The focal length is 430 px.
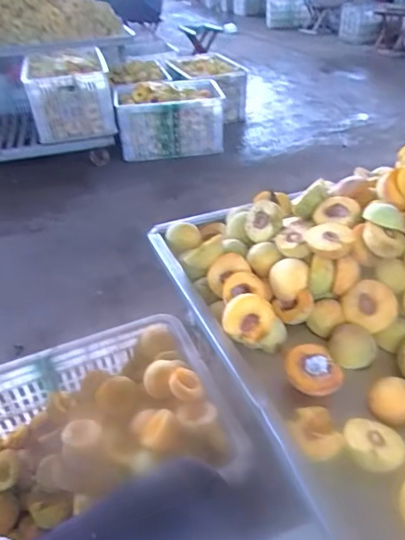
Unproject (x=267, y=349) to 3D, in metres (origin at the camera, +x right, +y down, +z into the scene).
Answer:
(0.097, 0.118, 0.641)

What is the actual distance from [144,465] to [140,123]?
5.207 ft

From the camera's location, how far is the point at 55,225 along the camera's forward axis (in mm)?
1650

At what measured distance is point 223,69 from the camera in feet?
7.708

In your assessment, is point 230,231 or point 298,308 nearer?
point 298,308

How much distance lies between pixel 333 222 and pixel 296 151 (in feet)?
5.558

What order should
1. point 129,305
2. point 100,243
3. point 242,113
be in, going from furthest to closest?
point 242,113
point 100,243
point 129,305

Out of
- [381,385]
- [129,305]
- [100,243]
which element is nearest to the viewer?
[381,385]

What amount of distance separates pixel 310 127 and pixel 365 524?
8.072ft

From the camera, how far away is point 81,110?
5.857ft

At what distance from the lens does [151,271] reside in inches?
56.61

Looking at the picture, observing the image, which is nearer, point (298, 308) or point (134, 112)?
point (298, 308)

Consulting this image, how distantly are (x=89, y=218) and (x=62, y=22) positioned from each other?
105.4cm

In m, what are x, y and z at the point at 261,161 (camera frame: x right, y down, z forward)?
(0.304, -0.559, 2.238)

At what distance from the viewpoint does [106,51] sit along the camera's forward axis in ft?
7.234

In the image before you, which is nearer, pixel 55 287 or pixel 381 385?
pixel 381 385

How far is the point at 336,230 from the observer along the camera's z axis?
0.653 meters

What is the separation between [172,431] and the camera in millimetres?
691

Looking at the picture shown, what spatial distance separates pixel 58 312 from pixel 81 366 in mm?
509

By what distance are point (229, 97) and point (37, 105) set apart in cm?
114.4

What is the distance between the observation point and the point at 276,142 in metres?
2.272

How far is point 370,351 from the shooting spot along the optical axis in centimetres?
59.7

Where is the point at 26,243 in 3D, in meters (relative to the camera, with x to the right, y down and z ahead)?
(-0.645, -0.098, 1.591)
